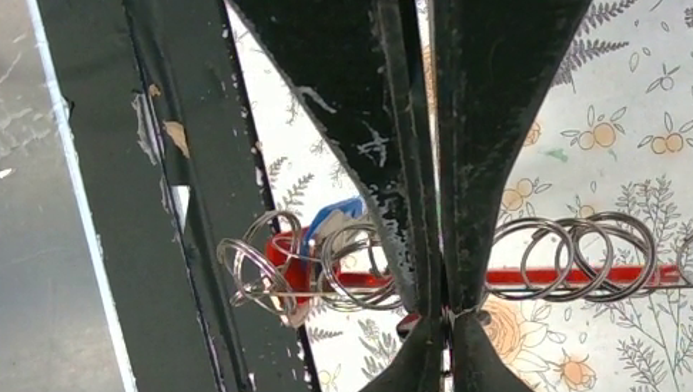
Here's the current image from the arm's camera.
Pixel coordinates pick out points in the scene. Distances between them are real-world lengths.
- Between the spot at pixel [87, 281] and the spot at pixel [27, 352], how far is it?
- Around 7.0 centimetres.
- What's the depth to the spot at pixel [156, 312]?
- Around 41.2 centimetres.
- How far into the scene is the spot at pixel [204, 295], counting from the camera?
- Around 40.1 centimetres.
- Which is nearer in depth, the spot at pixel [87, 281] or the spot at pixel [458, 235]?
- The spot at pixel [458, 235].
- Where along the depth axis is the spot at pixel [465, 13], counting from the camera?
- Around 6.9 centimetres.
